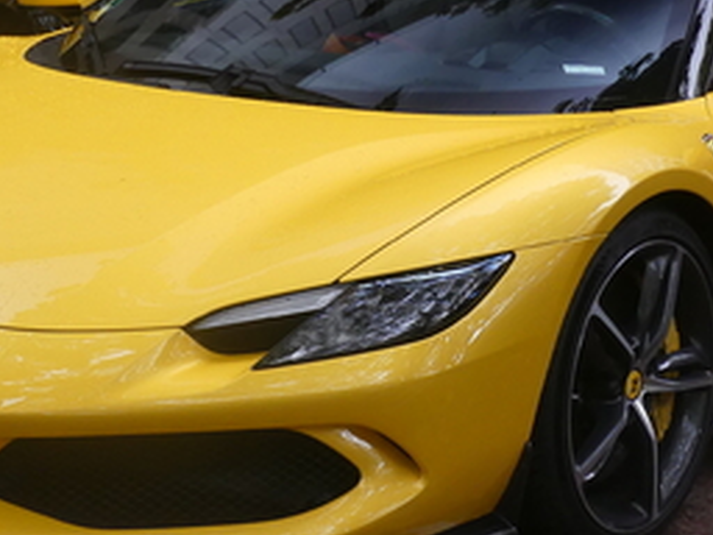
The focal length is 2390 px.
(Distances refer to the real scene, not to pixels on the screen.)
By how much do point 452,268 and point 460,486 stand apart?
0.38 metres

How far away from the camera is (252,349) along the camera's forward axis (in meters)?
4.11

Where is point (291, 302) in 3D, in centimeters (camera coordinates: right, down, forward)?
(-11, 6, 413)

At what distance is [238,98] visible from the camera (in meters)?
5.01

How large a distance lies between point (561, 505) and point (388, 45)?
1.16 m

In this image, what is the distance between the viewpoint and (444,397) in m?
4.11

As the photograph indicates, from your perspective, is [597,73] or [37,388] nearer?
[37,388]

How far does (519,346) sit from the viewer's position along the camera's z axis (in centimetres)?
422

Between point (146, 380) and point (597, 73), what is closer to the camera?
point (146, 380)

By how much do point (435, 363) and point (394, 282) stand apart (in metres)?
0.17

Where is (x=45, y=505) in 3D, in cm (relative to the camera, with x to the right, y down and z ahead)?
(-54, 41, 416)

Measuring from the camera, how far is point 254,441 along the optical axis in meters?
4.09

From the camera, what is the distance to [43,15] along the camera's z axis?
734 centimetres

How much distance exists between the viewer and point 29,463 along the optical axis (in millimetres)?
4129

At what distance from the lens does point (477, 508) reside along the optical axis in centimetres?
428

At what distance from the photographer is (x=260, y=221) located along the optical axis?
4.34 metres

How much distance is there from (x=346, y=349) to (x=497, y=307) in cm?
30

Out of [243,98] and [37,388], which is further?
[243,98]

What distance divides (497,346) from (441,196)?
0.33 m

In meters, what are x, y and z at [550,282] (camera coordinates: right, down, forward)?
(0.35, 0.03, 4.28)
